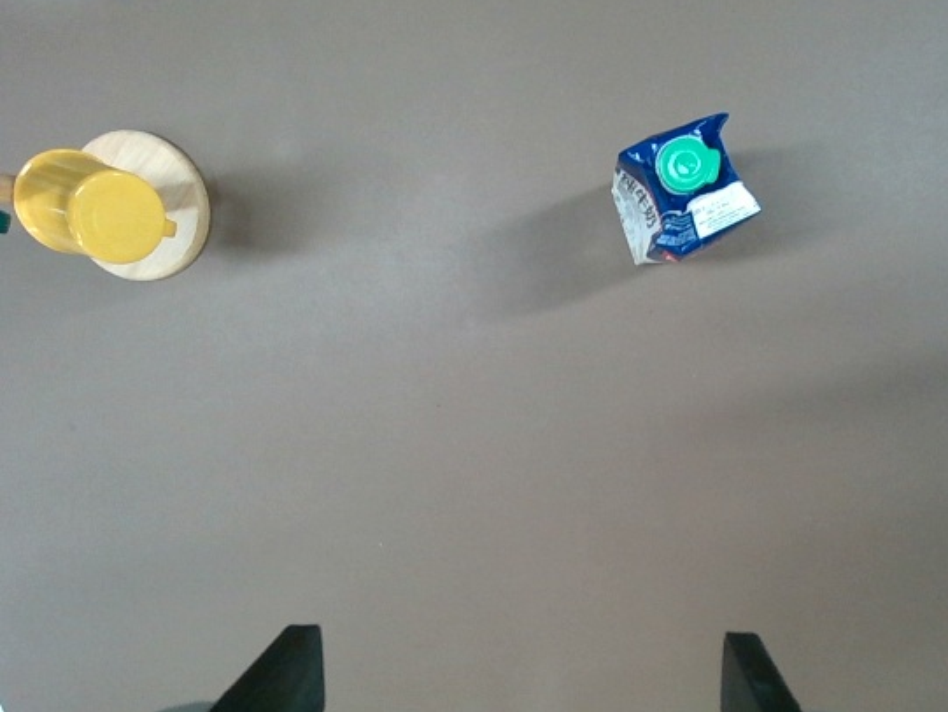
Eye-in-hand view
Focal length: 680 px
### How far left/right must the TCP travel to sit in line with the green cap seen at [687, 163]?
82 mm right

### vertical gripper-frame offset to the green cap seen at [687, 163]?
188 mm up

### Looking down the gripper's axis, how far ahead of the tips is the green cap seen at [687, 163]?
254 mm

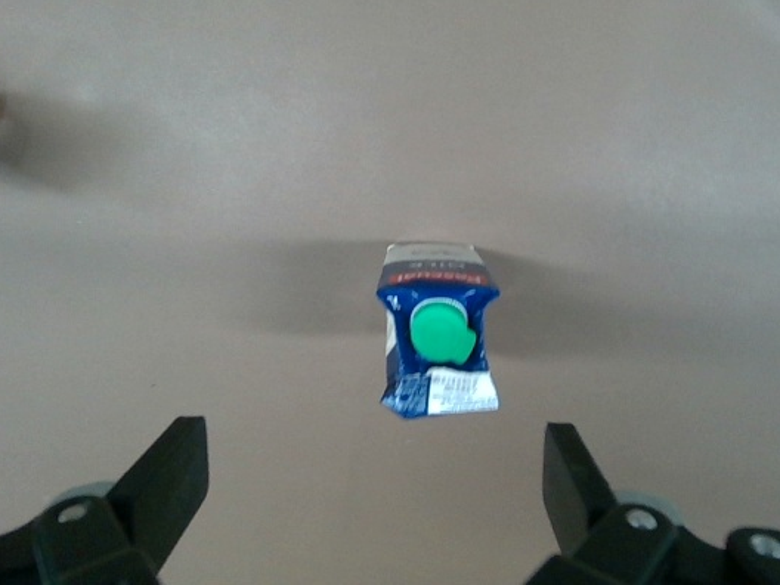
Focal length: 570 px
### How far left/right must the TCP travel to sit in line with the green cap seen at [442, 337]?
26 mm right

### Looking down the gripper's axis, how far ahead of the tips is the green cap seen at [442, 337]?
148 mm

